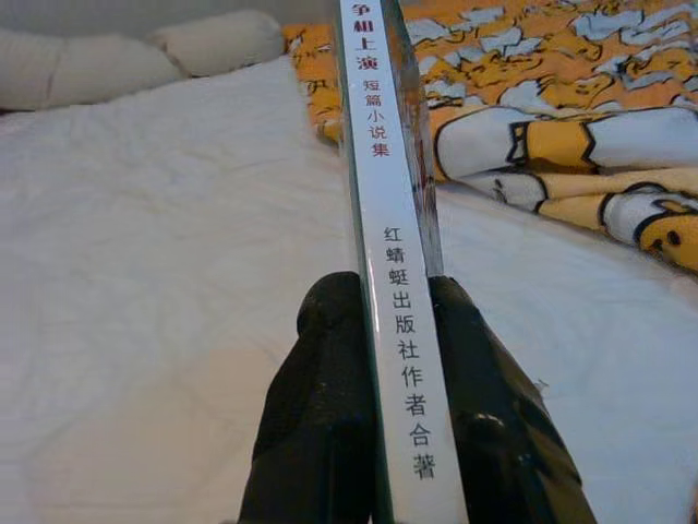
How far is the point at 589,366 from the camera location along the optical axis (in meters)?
0.303

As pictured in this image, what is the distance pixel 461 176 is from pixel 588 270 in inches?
6.42

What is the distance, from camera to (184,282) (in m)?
0.431

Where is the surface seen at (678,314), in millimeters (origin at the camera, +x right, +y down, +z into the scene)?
(237, 36, 323)

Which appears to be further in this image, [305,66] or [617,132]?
[305,66]

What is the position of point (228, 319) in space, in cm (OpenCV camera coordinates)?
(-10.8, 4.6, 38.3)

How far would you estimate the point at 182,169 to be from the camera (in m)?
0.636

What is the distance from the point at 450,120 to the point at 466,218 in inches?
4.32

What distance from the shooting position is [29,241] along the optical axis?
0.533 m

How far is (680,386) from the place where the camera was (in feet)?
0.927

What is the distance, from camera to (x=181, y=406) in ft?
1.053

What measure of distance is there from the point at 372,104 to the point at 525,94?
0.643 m

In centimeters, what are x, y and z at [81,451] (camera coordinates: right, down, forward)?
(-18.7, 12.7, 30.3)

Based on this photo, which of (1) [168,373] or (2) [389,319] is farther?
(1) [168,373]

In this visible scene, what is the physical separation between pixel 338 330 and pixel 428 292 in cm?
1.6

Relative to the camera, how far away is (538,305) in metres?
0.348

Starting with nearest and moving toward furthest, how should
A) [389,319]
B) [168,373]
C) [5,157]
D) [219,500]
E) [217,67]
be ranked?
[389,319]
[219,500]
[168,373]
[5,157]
[217,67]

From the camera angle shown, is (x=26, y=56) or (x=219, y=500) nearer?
(x=219, y=500)

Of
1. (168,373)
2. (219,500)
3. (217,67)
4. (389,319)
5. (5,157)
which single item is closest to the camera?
(389,319)

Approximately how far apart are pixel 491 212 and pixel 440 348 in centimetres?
40.5

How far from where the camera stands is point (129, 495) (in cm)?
27.6

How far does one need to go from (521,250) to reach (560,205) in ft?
0.195

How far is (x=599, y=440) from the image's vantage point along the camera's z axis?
10.46 inches
